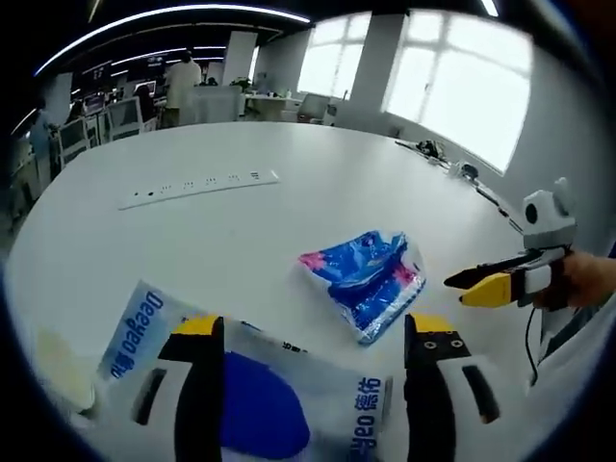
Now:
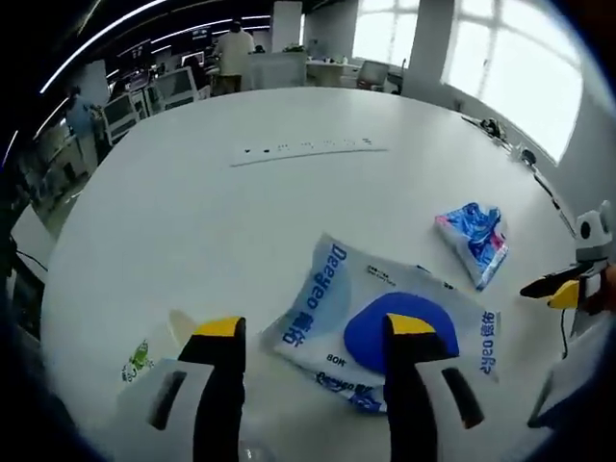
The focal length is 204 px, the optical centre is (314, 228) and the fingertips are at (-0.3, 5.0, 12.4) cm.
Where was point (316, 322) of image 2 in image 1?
[136, 366]
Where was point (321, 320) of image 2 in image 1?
[139, 365]
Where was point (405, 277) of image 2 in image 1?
[231, 334]
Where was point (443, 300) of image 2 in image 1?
[284, 366]
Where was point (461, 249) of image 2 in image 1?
[324, 297]
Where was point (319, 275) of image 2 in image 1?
[130, 321]
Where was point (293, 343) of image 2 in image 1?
[119, 378]
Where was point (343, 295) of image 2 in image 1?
[159, 343]
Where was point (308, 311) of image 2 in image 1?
[127, 354]
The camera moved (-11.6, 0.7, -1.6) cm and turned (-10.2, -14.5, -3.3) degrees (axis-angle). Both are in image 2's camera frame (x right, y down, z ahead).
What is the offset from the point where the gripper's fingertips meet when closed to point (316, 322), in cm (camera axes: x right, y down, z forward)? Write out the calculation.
Same point in image 1: (136, 366)
Lens distortion: too large to triangulate
Estimated depth ~ 14.3 cm
Right of the camera ~ 0.1 cm
Down from the camera ~ 7.2 cm
From the fingertips = (right, down, depth) - fingertips = (0.1, 7.2, 14.3) - (-0.3, 5.0, 12.4) = (0.4, 2.2, 1.9) cm
If I closed now, would that point be between the fingertips? no
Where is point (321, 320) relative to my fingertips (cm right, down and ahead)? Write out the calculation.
Same point in image 1: (139, 365)
Lens distortion: too large to triangulate
Estimated depth ~ 14.3 cm
Right of the camera ~ 0.6 cm
Down from the camera ~ 7.0 cm
From the fingertips = (right, down, depth) - fingertips = (0.6, 7.0, 14.3) - (-0.3, 5.0, 12.4) = (0.9, 2.0, 1.9) cm
If I closed now, would that point be between the fingertips? no
